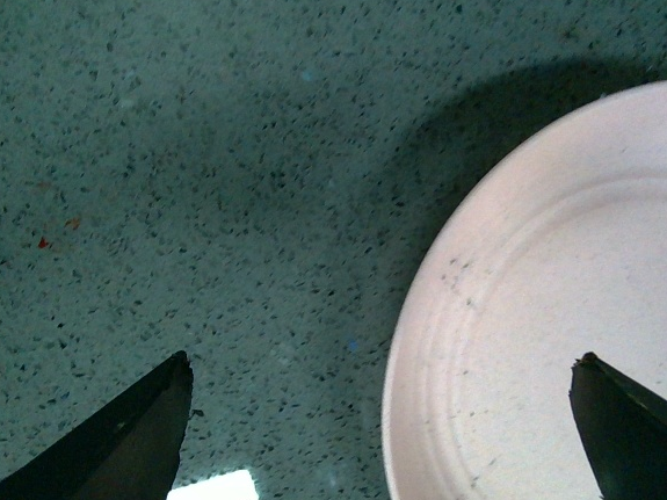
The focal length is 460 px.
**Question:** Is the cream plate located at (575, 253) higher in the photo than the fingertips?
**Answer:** yes

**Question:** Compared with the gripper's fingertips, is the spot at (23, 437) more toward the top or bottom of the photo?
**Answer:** bottom

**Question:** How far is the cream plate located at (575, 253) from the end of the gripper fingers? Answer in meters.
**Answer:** approximately 0.112 m

